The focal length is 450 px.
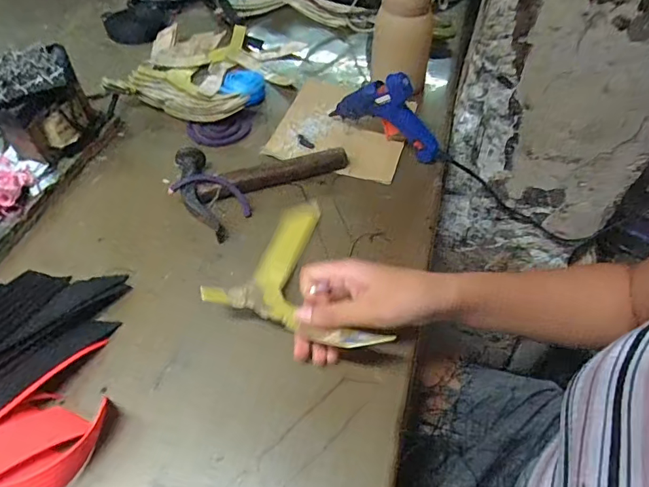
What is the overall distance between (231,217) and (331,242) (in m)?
0.108

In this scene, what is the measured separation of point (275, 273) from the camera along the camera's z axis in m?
0.420

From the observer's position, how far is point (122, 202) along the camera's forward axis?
0.510m

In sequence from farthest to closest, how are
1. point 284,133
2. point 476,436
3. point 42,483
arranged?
point 284,133
point 476,436
point 42,483

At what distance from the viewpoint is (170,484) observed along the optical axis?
0.329 meters

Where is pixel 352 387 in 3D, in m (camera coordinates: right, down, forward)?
(0.024, 0.119, 0.373)

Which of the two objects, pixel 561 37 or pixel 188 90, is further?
pixel 188 90

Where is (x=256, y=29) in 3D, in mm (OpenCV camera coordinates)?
(-112, -351, 751)

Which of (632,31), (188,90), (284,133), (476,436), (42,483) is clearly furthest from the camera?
(188,90)

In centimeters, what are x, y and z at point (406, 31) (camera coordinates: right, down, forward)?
(11.1, -28.5, 60.9)

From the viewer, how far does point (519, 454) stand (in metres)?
0.444

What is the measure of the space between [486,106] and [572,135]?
9.9 centimetres

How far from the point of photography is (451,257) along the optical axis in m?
0.675

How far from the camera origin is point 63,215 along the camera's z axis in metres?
0.502

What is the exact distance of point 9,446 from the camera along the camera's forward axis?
334mm

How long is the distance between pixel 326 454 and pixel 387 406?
0.060m

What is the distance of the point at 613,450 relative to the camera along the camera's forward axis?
24.4 cm

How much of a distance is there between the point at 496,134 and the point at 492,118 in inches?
0.75

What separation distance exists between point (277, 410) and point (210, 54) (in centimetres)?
54.9

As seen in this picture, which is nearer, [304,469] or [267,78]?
[304,469]

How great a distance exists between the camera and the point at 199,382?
1.232 feet

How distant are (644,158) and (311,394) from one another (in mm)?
420

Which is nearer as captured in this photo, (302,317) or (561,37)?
(302,317)
